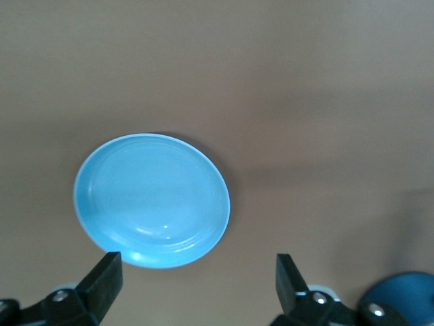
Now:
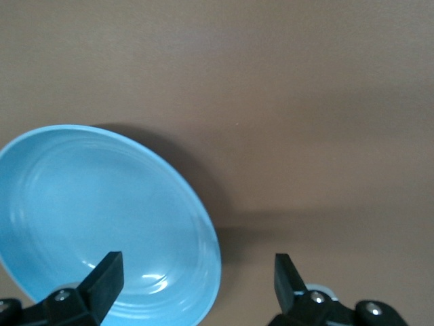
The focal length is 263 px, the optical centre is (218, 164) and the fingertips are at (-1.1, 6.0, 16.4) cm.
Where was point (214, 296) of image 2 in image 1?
[225, 227]
